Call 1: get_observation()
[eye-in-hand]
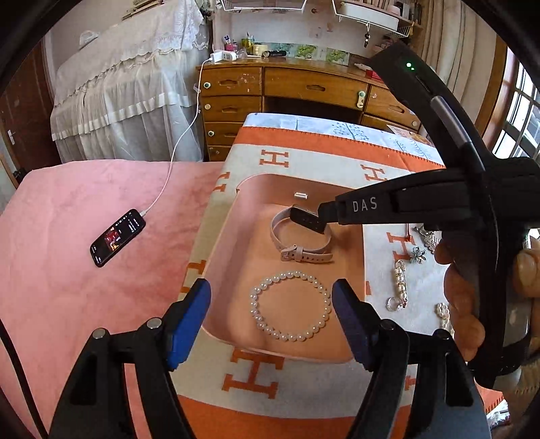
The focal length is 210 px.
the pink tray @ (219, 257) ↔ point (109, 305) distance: 30.3 cm.
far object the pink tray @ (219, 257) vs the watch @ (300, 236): The watch.
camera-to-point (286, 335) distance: 16.4 cm.
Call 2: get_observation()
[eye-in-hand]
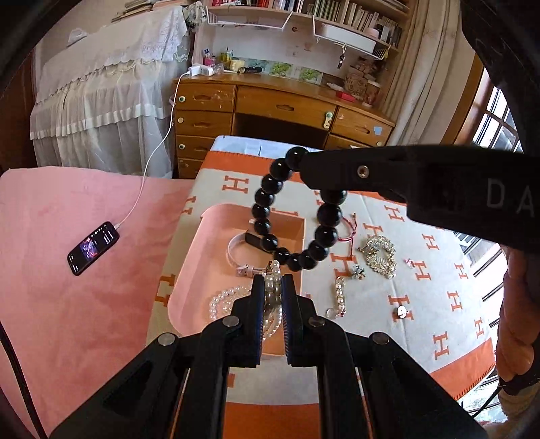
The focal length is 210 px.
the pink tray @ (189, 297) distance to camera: 22.2 cm.
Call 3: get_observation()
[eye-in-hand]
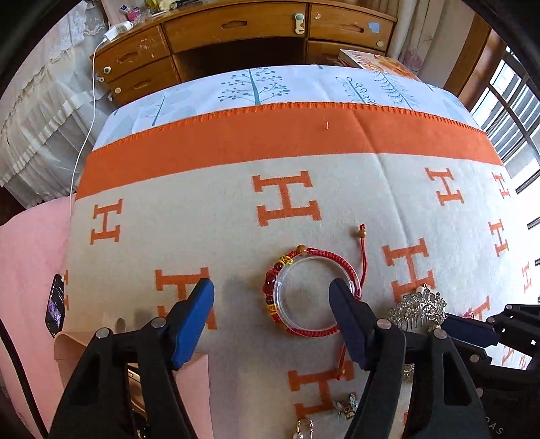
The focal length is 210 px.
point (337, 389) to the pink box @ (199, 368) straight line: 9.5 cm.
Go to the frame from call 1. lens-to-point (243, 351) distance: 15.8 cm.
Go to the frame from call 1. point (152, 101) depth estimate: 80.3 cm.
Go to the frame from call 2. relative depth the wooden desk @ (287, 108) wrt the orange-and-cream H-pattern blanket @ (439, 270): 57.1 cm.
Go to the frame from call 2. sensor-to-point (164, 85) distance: 82.9 cm.
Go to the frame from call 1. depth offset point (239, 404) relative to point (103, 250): -23.3 cm.
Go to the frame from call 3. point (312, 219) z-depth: 14.9 cm.
